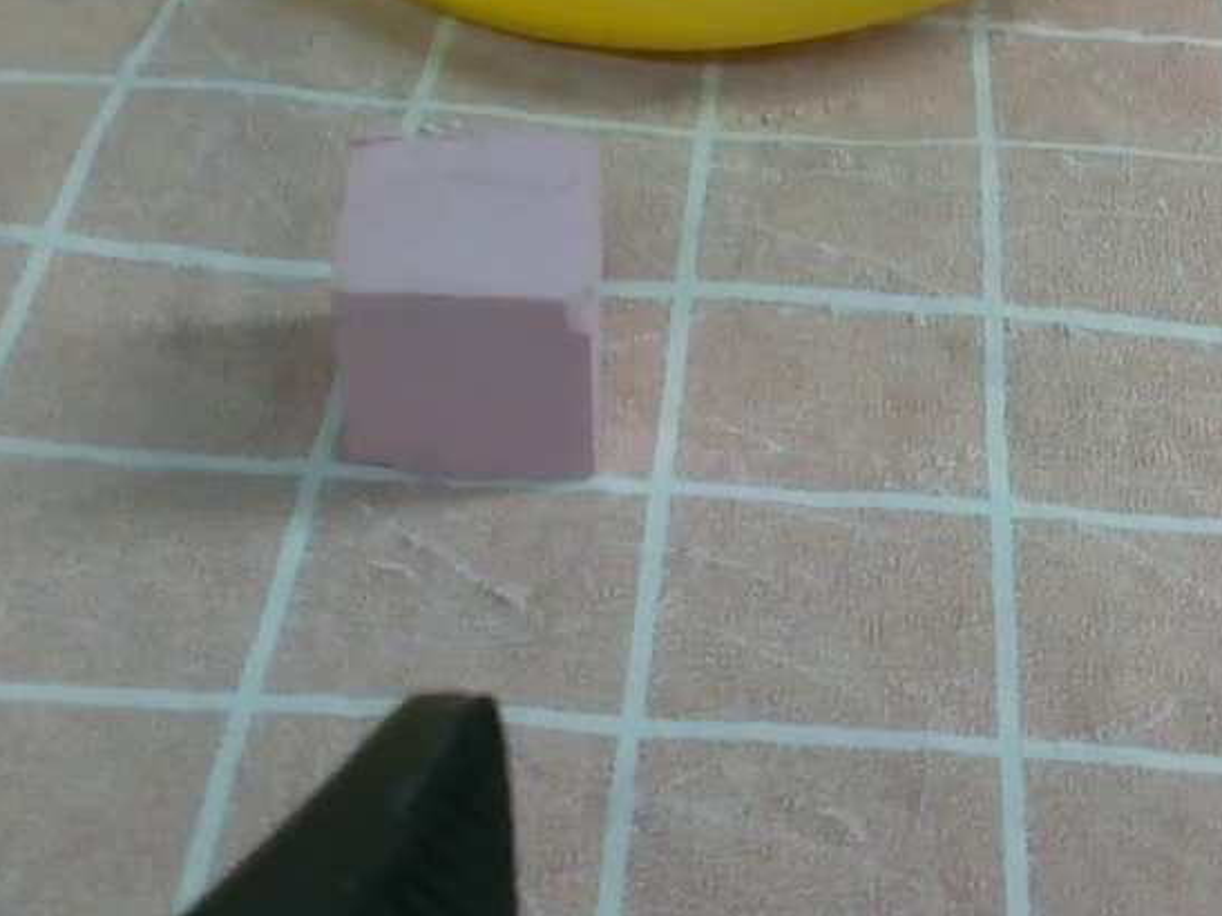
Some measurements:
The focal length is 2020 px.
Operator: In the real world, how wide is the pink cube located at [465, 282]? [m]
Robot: The width of the pink cube located at [465, 282] is 0.034 metres.
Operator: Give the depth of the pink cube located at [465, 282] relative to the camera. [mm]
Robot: Seen from the camera, the pink cube located at [465, 282] lies at a depth of 260 millimetres.
